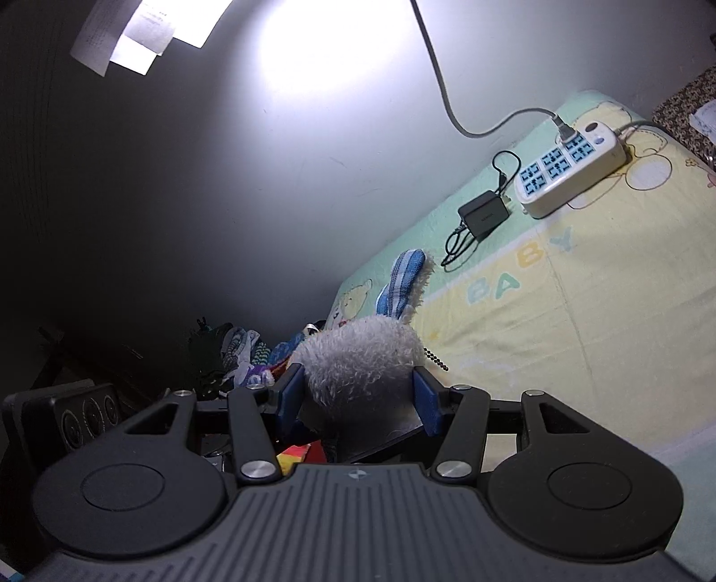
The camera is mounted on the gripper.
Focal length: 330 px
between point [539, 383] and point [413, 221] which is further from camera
point [413, 221]

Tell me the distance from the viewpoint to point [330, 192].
72.2 centimeters

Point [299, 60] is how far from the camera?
52.4 centimeters

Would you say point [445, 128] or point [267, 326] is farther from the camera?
point [267, 326]

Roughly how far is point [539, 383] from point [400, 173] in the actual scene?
52.2 centimeters

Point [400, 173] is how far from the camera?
65.8 centimeters

